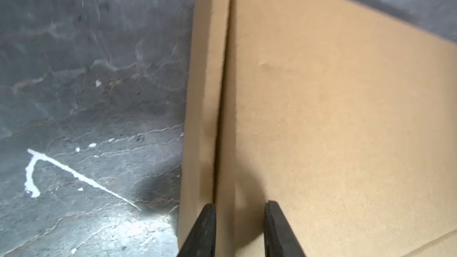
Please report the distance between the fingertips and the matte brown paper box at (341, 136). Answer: 7.2 cm
